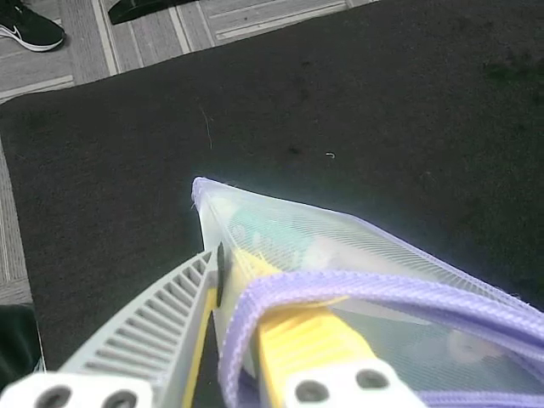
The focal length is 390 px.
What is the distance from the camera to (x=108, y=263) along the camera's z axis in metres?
0.293

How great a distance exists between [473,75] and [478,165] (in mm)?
93

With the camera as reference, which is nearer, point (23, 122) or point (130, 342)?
point (130, 342)

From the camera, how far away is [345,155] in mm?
327

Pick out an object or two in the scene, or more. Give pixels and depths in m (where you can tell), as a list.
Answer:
- floor (127, 34): 1.144 m
- pouch (357, 246)

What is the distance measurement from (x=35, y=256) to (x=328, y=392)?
0.291m

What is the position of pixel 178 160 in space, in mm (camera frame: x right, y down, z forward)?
(-71, -32, 324)

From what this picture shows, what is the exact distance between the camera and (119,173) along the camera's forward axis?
0.320m

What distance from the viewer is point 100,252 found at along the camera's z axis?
296 mm

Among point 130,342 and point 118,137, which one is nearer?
point 130,342

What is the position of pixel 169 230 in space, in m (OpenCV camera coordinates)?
(-0.072, 0.025, 0.302)

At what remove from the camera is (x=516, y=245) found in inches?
11.74

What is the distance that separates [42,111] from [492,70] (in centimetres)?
40.8

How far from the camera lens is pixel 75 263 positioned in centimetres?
29.2

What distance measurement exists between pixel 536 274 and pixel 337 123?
19.2 cm

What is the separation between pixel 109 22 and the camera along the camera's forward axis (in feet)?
3.809

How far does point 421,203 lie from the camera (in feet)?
1.023
